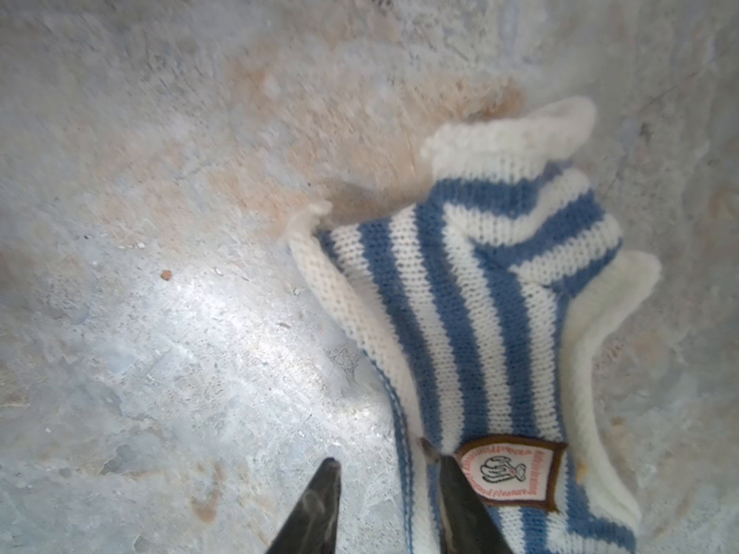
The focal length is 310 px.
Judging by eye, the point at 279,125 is 4 inches from the camera.
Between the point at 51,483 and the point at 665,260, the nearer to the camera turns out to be the point at 665,260.
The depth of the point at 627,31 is 4 inches.
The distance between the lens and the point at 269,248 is 4 inches.
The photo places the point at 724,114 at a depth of 4 inches.
